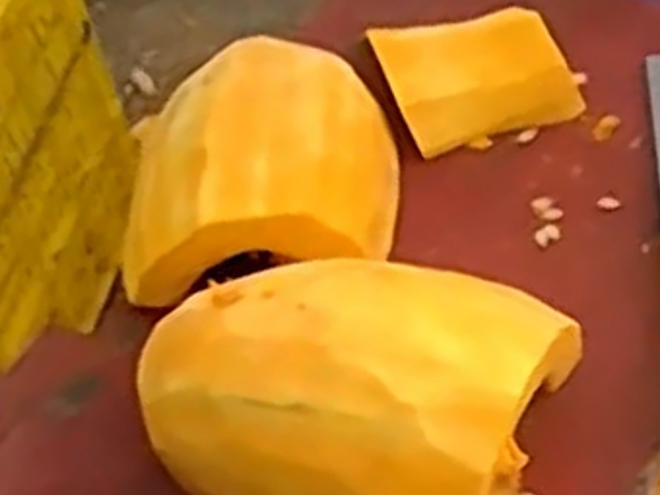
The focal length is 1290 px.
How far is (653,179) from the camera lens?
712 mm

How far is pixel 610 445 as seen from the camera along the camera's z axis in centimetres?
59.6

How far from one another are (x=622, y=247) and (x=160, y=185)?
0.802ft

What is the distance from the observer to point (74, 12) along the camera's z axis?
0.94 meters

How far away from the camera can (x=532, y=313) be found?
578 millimetres

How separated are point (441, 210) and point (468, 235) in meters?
0.03

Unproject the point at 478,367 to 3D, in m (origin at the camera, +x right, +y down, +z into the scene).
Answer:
(0.064, 0.052, 0.552)

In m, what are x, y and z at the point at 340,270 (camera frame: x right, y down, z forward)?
(0.006, 0.011, 0.608)

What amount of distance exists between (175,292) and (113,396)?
0.196 feet

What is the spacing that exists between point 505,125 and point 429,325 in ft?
0.71

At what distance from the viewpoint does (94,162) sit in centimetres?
100.6

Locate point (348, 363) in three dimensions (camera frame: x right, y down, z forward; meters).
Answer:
(0.009, 0.050, 0.559)

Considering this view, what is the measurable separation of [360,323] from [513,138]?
0.733 ft

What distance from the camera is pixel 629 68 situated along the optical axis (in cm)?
77.3

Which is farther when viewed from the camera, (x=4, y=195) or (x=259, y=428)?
(x=4, y=195)

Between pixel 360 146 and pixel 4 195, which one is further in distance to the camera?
pixel 4 195

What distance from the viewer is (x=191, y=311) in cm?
62.4

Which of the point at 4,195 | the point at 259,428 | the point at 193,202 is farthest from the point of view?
the point at 4,195

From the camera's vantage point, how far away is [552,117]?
29.34 inches

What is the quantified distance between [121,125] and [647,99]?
17.43 inches

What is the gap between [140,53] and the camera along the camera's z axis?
47.89 inches

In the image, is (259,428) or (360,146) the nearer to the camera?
(259,428)

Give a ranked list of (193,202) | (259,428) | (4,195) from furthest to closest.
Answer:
(4,195) > (193,202) > (259,428)
